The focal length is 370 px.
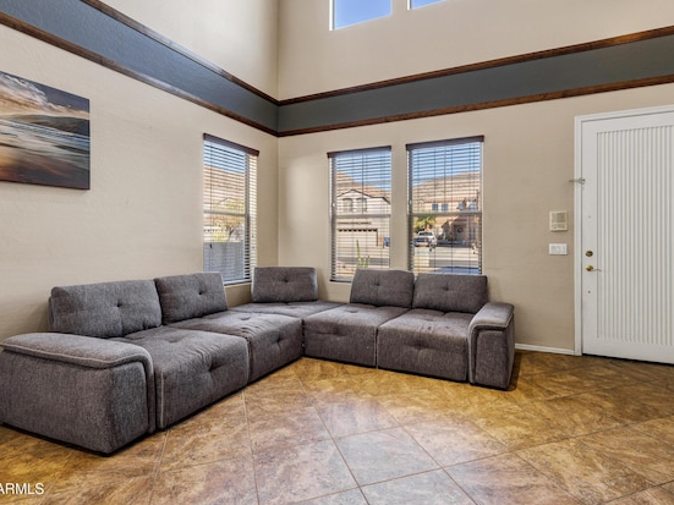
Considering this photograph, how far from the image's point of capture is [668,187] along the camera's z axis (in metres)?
3.29

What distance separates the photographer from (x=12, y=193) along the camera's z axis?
260 centimetres

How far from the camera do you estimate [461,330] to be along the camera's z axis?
3152mm

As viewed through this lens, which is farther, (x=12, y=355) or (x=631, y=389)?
(x=631, y=389)

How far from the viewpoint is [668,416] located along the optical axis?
2364mm

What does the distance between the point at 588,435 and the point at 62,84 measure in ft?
14.2

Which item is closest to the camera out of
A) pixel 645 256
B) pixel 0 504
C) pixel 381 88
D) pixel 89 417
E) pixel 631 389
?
pixel 0 504

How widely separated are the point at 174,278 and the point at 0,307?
1.22 metres

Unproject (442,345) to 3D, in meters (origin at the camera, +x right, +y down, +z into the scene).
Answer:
(0.88, 0.78, 3.09)

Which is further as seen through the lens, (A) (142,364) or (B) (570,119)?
(B) (570,119)

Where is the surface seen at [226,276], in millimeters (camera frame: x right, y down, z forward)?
(-1312, 291, 4482)

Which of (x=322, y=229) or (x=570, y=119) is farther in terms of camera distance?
(x=322, y=229)

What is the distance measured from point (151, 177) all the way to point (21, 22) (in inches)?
52.4

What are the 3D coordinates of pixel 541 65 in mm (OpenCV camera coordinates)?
(2111, -1934, 3767)

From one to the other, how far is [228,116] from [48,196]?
2.16 meters

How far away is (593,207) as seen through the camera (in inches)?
141

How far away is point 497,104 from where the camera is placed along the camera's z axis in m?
3.95

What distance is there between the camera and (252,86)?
15.7ft

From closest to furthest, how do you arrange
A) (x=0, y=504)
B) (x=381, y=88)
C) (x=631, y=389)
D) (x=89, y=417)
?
1. (x=0, y=504)
2. (x=89, y=417)
3. (x=631, y=389)
4. (x=381, y=88)

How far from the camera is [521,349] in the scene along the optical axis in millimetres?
3891

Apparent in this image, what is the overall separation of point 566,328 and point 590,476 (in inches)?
87.5

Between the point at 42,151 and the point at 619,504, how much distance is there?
13.0 feet

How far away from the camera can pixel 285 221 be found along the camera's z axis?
17.1 feet
